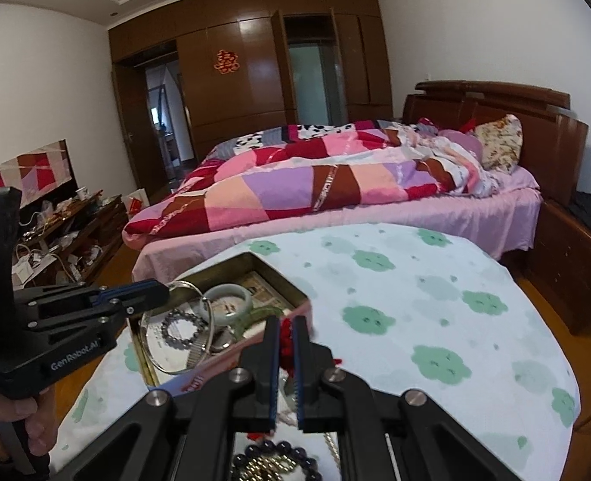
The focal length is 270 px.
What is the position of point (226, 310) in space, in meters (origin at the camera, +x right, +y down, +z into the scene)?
(-0.092, 0.093, 0.337)

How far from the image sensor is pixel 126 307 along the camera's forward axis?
14.5cm

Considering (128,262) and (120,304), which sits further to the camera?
(128,262)

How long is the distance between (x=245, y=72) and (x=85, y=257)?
2650 mm

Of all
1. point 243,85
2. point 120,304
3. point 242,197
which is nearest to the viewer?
point 120,304

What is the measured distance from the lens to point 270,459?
0.161 meters

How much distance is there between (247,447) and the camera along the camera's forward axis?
17.0 centimetres

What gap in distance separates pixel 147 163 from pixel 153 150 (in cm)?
30.9

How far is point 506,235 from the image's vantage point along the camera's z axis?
941 mm

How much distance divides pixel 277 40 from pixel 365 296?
10.685 ft

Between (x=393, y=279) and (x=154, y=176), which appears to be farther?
(x=154, y=176)

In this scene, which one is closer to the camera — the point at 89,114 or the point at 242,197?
the point at 242,197

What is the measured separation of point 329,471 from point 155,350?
23.9 centimetres

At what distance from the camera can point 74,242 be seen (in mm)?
1353

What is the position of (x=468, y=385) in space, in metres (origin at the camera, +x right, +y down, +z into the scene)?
(0.176, 0.140, 0.192)

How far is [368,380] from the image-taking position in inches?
8.95

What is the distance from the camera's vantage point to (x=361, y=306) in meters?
0.320

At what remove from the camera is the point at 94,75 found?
6.211 feet

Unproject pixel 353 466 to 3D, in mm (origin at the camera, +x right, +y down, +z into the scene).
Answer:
(14, 50, 42)

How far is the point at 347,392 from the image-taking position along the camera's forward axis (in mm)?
68

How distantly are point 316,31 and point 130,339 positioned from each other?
3972 millimetres

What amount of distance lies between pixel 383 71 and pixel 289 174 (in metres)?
2.983

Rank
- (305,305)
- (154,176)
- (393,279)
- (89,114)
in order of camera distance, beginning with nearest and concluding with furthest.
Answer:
(305,305) < (393,279) < (89,114) < (154,176)
